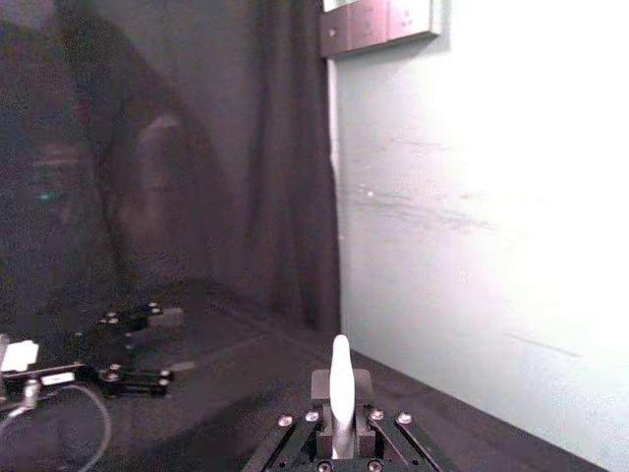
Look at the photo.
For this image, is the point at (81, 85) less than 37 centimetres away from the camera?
no

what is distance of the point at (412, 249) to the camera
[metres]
0.823 metres

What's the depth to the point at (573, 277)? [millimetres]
616 millimetres

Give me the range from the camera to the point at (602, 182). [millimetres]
565 millimetres

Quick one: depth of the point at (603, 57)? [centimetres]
53.6 centimetres

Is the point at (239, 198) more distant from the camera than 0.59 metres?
yes

